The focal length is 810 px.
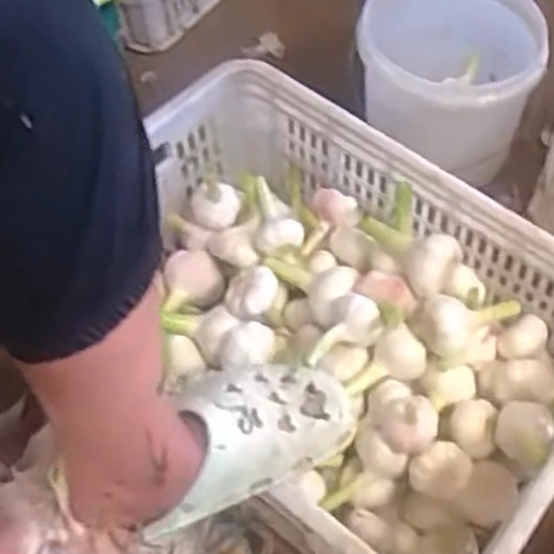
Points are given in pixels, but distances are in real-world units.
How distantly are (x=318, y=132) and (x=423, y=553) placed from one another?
0.469 meters

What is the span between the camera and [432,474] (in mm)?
798

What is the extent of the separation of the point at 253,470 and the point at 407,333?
0.268m

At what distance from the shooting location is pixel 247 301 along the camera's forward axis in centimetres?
87.8

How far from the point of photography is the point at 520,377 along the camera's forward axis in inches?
31.75

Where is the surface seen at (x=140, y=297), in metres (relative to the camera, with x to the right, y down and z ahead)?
(-0.079, 0.011, 0.505)

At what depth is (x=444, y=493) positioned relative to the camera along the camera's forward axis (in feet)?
2.669

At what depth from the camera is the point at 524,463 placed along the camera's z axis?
80.3cm

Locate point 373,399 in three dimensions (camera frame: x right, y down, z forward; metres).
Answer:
(0.103, 0.126, 0.841)

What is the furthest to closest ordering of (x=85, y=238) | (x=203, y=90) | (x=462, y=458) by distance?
1. (x=203, y=90)
2. (x=462, y=458)
3. (x=85, y=238)

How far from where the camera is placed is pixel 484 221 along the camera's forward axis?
791 mm

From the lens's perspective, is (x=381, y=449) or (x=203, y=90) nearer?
(x=381, y=449)

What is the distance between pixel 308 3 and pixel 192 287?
27.06 inches

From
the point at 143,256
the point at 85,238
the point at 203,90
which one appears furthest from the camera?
the point at 203,90

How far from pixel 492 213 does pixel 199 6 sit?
0.825m

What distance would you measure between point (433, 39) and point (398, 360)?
54.9cm

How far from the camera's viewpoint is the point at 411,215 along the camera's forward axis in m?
0.883

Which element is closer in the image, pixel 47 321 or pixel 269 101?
pixel 47 321

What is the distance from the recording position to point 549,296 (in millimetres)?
805

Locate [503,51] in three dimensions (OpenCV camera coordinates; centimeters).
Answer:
(32.7, -32.7, 111.3)

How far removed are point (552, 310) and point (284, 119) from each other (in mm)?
374

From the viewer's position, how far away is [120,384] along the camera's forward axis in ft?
1.752

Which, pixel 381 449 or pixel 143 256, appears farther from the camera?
pixel 381 449
